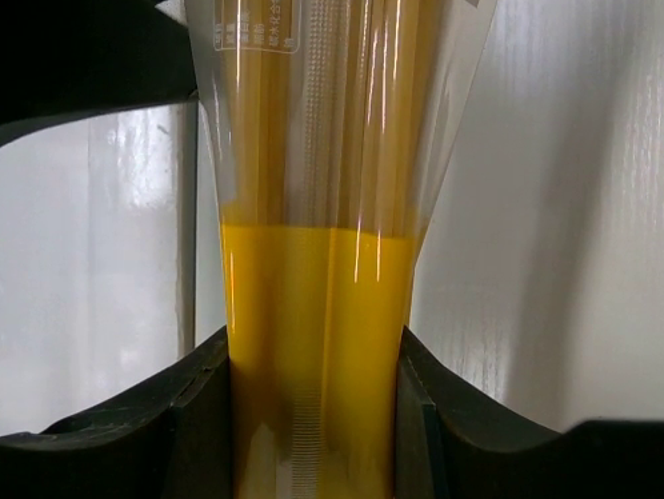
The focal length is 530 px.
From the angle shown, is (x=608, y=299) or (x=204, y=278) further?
(x=204, y=278)

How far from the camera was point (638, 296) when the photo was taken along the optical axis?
0.595ft

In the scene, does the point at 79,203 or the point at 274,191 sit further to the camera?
the point at 79,203

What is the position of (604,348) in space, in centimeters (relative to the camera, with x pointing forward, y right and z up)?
(18.8, 10.0, -3.6)

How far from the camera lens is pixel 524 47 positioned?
208 mm

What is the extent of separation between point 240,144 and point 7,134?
115mm

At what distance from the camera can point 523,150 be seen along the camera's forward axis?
209mm

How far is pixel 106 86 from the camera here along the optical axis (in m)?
0.164

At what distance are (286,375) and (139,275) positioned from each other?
0.330m

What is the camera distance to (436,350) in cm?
23.6

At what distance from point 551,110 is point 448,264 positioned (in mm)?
75

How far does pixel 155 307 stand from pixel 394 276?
32.1cm

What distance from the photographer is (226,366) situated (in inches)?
4.42

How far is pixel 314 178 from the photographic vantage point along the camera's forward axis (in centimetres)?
10.1

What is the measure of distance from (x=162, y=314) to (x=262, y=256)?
0.304 meters

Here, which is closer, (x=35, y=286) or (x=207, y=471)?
(x=207, y=471)

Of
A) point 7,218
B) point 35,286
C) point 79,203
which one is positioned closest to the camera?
point 79,203

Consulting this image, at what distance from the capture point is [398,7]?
9.4 cm

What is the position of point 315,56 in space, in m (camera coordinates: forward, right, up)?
(0.097, -0.003, 0.035)

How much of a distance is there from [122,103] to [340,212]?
0.325 feet

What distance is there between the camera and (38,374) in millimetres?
560

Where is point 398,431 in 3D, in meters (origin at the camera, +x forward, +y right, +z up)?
(0.118, 0.015, -0.042)

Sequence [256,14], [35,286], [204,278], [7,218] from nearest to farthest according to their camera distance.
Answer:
[256,14], [204,278], [35,286], [7,218]
